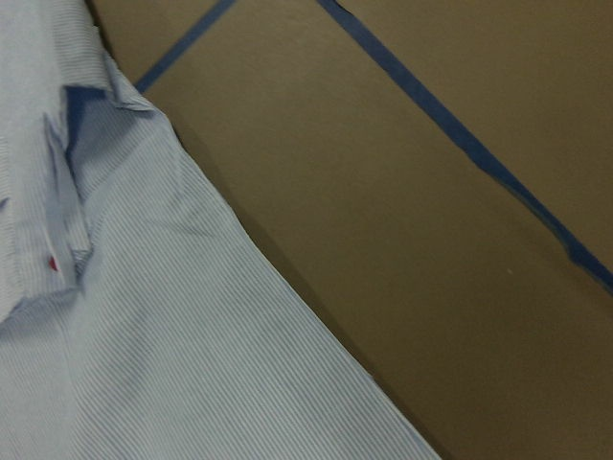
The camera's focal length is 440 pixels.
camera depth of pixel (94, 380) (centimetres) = 28.0
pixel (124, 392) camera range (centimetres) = 27.3
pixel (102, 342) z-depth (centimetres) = 28.2
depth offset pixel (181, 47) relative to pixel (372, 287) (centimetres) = 5.3
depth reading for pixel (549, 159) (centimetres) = 22.5
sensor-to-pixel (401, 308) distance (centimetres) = 23.6
